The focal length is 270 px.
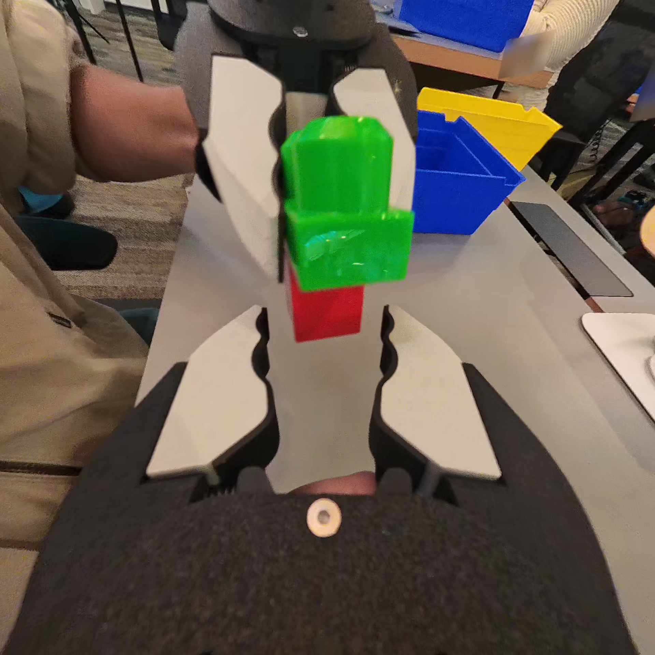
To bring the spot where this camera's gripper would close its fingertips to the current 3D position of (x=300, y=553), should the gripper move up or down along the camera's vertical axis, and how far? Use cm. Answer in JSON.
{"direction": "down", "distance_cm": 4.6}

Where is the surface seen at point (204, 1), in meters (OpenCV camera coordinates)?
(-0.343, -0.907, 0.765)

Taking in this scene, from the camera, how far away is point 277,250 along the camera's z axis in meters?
0.09

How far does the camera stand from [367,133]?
0.207 feet

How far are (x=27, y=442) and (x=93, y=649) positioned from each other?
278 millimetres

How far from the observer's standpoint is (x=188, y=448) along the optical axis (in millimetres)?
64

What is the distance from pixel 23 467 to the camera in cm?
21.2

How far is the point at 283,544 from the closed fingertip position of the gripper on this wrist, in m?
0.11

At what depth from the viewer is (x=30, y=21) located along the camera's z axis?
218mm

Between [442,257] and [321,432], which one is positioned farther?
[442,257]

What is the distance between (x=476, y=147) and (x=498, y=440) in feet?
1.81

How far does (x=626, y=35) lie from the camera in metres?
1.04

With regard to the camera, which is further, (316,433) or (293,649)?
(316,433)

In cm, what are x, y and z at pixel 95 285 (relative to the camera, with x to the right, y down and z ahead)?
(-95.3, -17.3, 112.6)

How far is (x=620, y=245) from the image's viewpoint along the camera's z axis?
6.676 ft

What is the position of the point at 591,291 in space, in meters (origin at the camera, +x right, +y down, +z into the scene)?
(0.417, -0.056, 0.434)

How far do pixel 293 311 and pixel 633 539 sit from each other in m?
0.36

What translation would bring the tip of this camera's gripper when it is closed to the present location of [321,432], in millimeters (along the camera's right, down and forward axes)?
(-5, 102, 100)

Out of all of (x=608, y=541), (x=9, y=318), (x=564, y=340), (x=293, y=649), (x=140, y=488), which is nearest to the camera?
(x=293, y=649)

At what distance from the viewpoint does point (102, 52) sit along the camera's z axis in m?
2.57

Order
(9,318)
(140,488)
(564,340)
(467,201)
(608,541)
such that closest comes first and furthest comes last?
(140,488)
(9,318)
(608,541)
(564,340)
(467,201)

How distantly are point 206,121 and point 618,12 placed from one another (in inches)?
75.00

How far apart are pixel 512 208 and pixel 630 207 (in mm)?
2710

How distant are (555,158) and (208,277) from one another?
1491 millimetres

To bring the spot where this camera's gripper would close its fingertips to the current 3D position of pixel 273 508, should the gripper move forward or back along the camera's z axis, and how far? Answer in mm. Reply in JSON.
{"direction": "back", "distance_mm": 93}

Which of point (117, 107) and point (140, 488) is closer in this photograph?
point (140, 488)

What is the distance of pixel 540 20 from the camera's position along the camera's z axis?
2.465 feet
